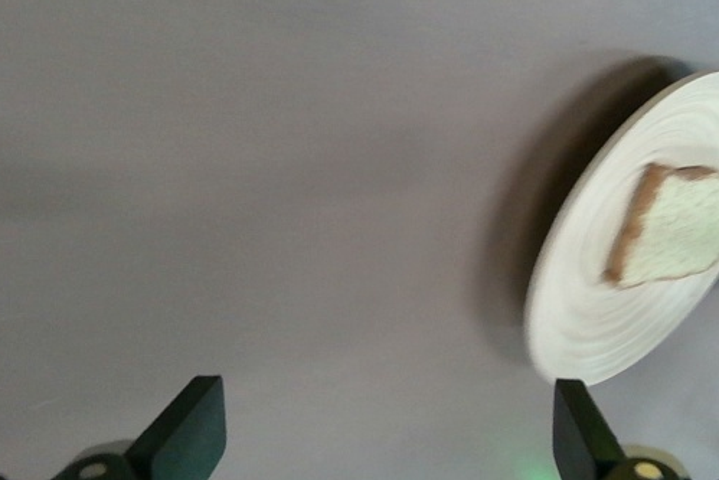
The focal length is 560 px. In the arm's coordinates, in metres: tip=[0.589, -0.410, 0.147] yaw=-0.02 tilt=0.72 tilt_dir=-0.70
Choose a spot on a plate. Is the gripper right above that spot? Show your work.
Plate: pixel (590, 329)
Going straight down, the gripper lands at: (230, 207)
Error right in the picture: about 0.277 m
Error up in the picture: about -0.212 m
Picture right, in the arm's axes = (cos(yaw), sin(yaw)) = (cos(-0.02), sin(-0.02)) = (1.000, -0.020)
Picture up, in the arm's axes = (-sin(yaw), cos(yaw)) = (0.020, 1.000)
Move = error right * picture right + error up * picture up = 0.277 * (1.000, -0.020) + (-0.212) * (0.020, 1.000) = (0.273, -0.218) m
Goal = tip + move = (0.589, -0.410) + (0.273, -0.218) = (0.862, -0.628) m
Length of the move = sqrt(0.273^2 + (-0.218)^2) = 0.349 m
Lined up (within 0.02 m)? 0.349 >= 0.02, so no
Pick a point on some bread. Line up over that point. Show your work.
Bread: pixel (686, 214)
Going straight down, the gripper lands at: (230, 207)
Error right in the picture: about 0.368 m
Error up in the picture: about -0.119 m
Picture right, in the arm's axes = (cos(yaw), sin(yaw)) = (cos(-0.02), sin(-0.02)) = (1.000, -0.020)
Picture up, in the arm's axes = (-sin(yaw), cos(yaw)) = (0.020, 1.000)
Move = error right * picture right + error up * picture up = 0.368 * (1.000, -0.020) + (-0.119) * (0.020, 1.000) = (0.366, -0.126) m
Goal = tip + move = (0.589, -0.410) + (0.366, -0.126) = (0.955, -0.536) m
Length of the move = sqrt(0.366^2 + (-0.126)^2) = 0.387 m
Lined up to begin with (within 0.02 m)? 0.387 >= 0.02, so no
